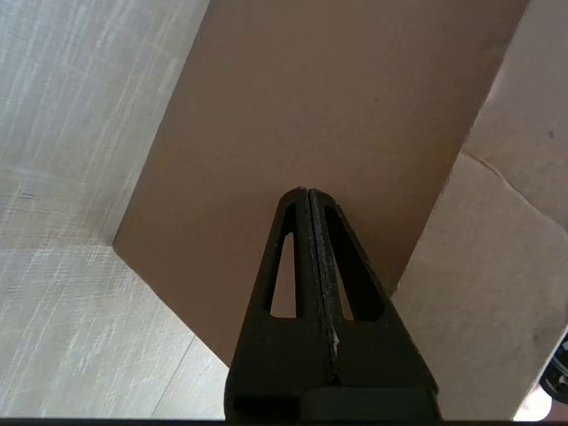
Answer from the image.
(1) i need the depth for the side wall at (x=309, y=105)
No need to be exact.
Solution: Somewhere near 14 centimetres.
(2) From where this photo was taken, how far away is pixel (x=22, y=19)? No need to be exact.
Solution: It's about 12 centimetres away.
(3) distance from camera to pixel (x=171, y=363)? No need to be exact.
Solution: I'd estimate 29 centimetres.
